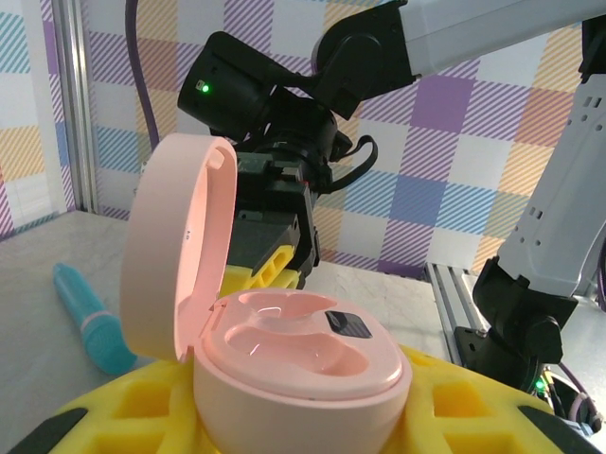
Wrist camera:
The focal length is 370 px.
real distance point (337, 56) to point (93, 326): 0.356m
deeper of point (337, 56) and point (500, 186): Point (500, 186)
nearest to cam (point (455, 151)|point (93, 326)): Point (93, 326)
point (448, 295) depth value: 0.624m
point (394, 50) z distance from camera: 0.258m
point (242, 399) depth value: 0.053m
